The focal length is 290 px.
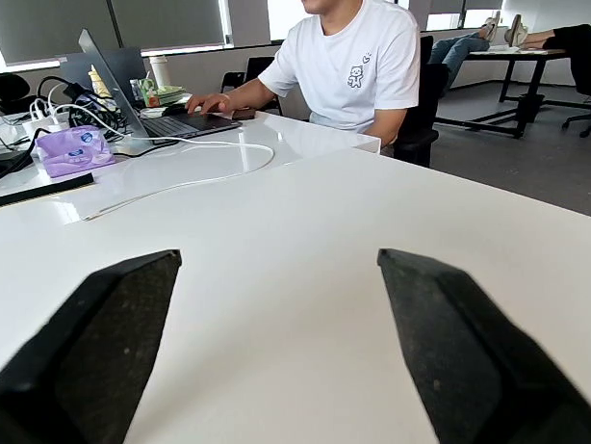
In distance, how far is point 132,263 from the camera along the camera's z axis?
0.08m

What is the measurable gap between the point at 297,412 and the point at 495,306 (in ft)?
0.43

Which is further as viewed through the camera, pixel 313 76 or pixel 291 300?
pixel 313 76

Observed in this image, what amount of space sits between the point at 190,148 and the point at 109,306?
0.64 m

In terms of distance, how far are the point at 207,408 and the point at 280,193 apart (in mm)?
292

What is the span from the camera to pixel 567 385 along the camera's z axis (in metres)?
0.04

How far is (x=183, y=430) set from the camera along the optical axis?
0.483 ft

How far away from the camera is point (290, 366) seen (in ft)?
0.58

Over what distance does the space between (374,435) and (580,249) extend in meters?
0.25

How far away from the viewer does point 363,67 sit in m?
0.86

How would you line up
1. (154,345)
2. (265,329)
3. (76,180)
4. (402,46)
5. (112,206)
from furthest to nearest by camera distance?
(402,46) > (76,180) > (112,206) > (265,329) > (154,345)

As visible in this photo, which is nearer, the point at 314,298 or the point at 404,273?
the point at 404,273

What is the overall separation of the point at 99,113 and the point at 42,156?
208 millimetres

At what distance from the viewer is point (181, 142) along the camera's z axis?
71.2 cm

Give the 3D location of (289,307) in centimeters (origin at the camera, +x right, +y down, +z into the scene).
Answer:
(-0.5, 6.5, 21.8)

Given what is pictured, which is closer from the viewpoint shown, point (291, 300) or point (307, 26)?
point (291, 300)

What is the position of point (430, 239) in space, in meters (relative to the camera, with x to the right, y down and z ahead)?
(0.130, 0.017, 0.284)

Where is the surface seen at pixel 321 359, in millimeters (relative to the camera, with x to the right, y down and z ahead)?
(16, 86, 178)

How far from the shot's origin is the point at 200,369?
0.583ft

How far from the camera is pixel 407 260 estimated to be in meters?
0.08

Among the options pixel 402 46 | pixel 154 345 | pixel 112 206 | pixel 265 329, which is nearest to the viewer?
pixel 154 345

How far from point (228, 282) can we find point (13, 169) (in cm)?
63.9

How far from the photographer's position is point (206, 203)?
394 mm
